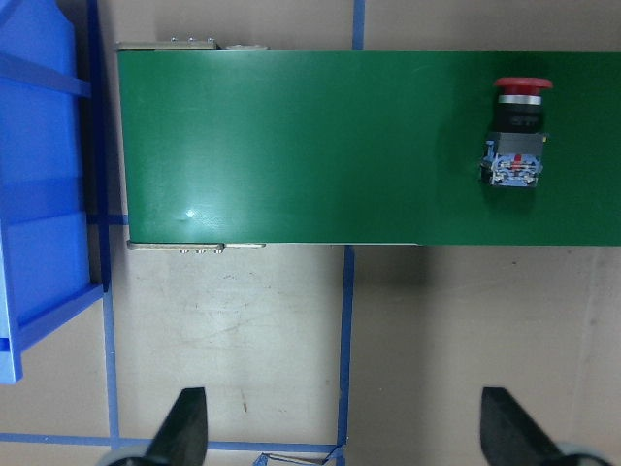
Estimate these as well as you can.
estimated depth of point 345,259 (centimetres) = 43.9
point 92,295 vs point 29,324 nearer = point 29,324
measured distance point 65,172 to point 112,352 (centimetres) = 18.8
depth at point 112,352 (centimetres) = 45.8
spatial distance point 312,228 to point 8,220 (centimetres) = 22.0
